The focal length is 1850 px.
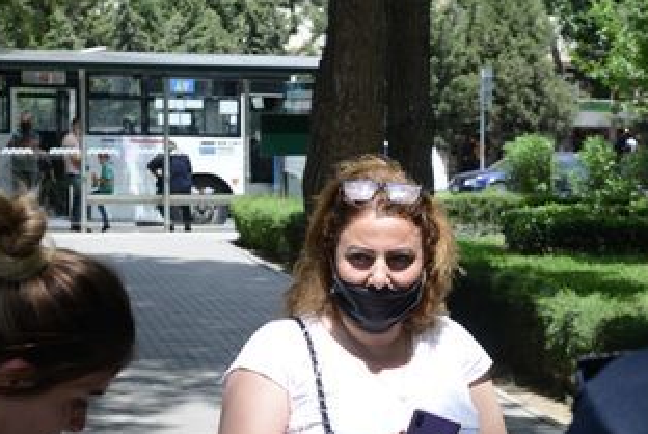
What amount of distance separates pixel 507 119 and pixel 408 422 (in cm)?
5617

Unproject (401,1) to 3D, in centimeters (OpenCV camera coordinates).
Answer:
(66, -181, 1571)

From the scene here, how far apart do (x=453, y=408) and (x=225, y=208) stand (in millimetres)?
29789

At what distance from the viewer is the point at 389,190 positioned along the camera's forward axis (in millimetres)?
4017

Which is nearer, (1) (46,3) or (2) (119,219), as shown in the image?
(2) (119,219)

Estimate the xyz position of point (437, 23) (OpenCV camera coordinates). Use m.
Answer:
(3.69, -6.27, 60.62)

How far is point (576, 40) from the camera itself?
64.6 metres

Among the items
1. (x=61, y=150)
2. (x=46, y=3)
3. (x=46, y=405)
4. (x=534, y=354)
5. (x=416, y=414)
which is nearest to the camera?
(x=46, y=405)

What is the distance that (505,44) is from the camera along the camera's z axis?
193 ft

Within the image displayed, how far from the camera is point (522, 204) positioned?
31365mm

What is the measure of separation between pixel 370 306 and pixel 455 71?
55722mm

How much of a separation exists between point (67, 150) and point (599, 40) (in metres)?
32.8

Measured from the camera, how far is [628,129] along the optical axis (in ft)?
201

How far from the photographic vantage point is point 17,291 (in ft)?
8.64

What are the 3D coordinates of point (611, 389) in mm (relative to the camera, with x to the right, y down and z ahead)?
(262, 157, 1675)

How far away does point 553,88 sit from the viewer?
5929 cm

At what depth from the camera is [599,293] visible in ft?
47.4

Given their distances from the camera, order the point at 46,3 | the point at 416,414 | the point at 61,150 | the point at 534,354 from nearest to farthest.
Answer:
the point at 416,414 < the point at 534,354 < the point at 61,150 < the point at 46,3

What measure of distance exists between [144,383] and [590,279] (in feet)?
14.9

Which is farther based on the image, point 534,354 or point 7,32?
point 7,32

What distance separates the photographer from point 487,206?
3344 cm

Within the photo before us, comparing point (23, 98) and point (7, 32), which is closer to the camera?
point (23, 98)

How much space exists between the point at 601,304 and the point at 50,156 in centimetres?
1832
